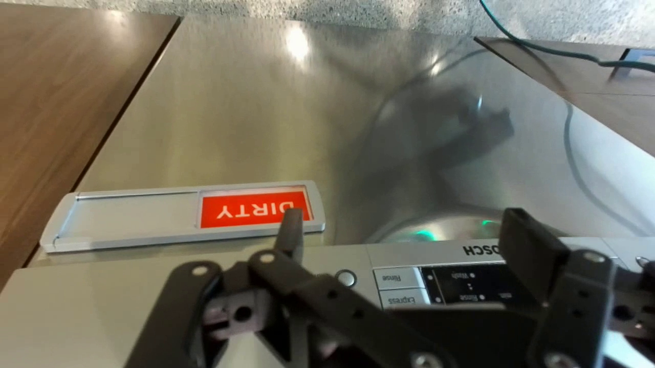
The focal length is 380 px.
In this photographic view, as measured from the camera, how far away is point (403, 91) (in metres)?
0.508

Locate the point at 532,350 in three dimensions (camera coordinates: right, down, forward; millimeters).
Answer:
(39, 32, 72)

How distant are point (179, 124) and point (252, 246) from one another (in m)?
0.188

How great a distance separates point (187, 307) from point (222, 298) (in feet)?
0.053

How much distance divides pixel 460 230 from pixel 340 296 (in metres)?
0.218

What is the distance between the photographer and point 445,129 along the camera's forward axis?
42.7 centimetres

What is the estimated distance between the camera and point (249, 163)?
32.8cm

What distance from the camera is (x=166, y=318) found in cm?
8.9

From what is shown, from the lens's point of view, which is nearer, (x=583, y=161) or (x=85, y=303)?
(x=85, y=303)

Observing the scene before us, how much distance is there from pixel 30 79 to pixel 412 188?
0.448 m

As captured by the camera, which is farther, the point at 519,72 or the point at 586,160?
the point at 519,72

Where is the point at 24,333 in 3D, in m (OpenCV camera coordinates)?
(-0.152, 0.074, 0.188)

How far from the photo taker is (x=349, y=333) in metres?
0.078

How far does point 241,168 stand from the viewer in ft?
1.047

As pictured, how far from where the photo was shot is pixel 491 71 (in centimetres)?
63.0

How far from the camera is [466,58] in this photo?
68.3 cm

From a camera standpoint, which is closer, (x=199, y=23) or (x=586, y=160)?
(x=586, y=160)

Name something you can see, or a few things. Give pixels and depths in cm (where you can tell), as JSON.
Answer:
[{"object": "dark display", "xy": [460, 281], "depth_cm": 23.2}, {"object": "red DIRTY sign", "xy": [245, 209], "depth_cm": 27.1}, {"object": "round button", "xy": [346, 277]}, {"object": "Express button", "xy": [404, 296], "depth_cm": 21.8}]
